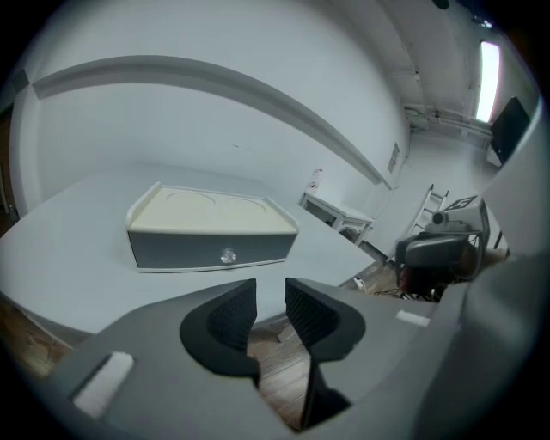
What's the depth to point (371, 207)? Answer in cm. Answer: About 230.4 cm from the camera.
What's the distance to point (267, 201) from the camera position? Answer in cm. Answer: The camera is 30.3 cm from point (267, 201).
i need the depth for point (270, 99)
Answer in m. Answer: About 0.830 m from the camera.
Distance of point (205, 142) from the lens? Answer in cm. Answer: Depth: 81.6 cm.
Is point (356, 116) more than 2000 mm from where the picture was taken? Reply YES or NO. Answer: NO
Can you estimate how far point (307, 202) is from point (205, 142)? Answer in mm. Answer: About 1142 mm.
